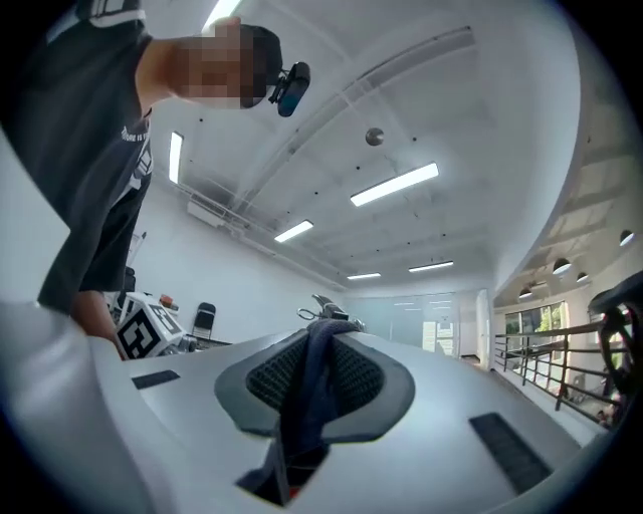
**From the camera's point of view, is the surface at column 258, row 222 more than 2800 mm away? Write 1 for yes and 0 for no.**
1

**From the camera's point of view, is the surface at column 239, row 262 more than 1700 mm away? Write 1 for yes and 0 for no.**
1

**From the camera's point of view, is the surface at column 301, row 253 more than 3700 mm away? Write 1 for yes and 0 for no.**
1

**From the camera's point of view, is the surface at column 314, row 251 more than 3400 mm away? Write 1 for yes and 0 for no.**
1

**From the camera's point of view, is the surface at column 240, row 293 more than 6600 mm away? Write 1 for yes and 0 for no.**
0

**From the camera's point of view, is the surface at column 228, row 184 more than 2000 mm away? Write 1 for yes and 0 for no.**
1

